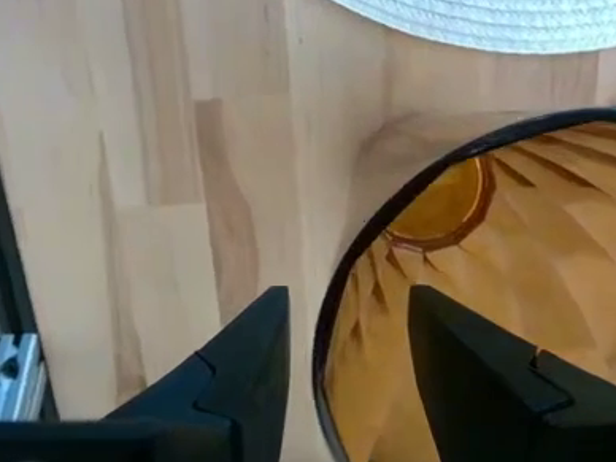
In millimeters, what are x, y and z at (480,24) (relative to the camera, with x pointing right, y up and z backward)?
(72, 86, -213)

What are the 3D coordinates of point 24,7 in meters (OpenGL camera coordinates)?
(-0.124, 0.098, -0.224)

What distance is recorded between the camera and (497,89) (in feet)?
0.734

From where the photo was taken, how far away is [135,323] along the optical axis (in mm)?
267

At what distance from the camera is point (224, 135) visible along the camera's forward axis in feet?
0.775

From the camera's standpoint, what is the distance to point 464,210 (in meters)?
0.232

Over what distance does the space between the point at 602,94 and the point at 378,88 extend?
0.318 feet

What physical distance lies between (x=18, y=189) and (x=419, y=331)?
0.736ft

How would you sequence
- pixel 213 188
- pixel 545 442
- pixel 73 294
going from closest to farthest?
1. pixel 545 442
2. pixel 213 188
3. pixel 73 294

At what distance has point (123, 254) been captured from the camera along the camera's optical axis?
0.842ft

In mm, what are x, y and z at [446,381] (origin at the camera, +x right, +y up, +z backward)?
(23, -25, -86)

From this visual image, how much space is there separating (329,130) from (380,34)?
1.83 inches

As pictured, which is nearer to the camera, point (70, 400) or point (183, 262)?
point (183, 262)

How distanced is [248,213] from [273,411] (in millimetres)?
170

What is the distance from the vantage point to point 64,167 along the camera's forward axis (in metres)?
0.245

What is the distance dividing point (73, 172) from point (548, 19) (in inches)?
8.72

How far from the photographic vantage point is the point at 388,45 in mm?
221

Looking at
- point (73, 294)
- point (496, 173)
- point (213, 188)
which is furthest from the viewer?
point (73, 294)

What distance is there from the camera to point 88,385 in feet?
0.919

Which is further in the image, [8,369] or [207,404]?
[8,369]

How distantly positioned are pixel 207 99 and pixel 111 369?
152 millimetres

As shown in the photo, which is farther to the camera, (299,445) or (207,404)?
(299,445)

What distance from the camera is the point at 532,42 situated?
0.704 feet
